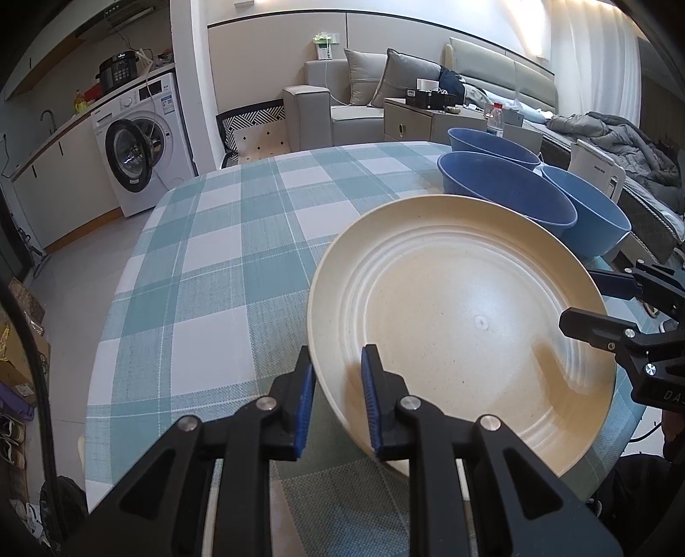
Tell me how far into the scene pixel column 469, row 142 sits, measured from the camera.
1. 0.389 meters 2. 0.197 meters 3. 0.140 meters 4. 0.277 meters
1.
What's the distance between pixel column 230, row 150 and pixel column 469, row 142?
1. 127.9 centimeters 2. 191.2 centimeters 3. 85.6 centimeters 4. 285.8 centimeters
2.
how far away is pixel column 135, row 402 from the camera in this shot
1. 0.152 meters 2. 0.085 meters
1.
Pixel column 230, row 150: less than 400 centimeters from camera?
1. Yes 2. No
1.
